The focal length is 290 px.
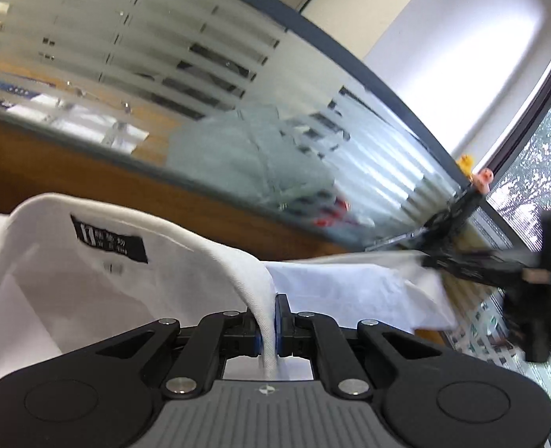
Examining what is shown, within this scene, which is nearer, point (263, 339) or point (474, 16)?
point (263, 339)

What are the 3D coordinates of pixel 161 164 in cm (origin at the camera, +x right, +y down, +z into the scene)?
(-12.6, -6.6, 30.6)

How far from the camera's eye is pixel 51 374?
5.1 centimetres

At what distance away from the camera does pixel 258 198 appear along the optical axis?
37.2 centimetres

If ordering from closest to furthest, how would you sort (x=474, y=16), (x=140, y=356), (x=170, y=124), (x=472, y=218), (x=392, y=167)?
1. (x=140, y=356)
2. (x=170, y=124)
3. (x=392, y=167)
4. (x=472, y=218)
5. (x=474, y=16)

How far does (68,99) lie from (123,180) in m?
0.11

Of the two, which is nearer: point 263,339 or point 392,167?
point 263,339

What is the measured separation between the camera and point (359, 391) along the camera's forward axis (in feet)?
0.19

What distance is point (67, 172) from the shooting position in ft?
0.88

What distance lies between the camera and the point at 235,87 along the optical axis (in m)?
0.28

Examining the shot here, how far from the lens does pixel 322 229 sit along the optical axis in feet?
1.40

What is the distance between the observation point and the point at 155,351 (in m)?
0.07

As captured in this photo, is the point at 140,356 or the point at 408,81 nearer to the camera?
the point at 140,356

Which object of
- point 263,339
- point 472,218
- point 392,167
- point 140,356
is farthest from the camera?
point 472,218

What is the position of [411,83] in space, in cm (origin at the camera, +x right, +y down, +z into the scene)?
(54.0, -56.0, 98.2)

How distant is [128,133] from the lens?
0.908 feet

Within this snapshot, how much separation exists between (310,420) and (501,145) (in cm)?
161.7

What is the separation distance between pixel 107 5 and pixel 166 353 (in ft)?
0.98

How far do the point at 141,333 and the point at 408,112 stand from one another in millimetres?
376

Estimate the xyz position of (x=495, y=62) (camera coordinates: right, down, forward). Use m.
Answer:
(1.050, -0.773, 0.939)

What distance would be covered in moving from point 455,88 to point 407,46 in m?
0.35

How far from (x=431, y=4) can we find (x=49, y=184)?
1.25 m

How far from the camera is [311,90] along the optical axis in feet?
0.98
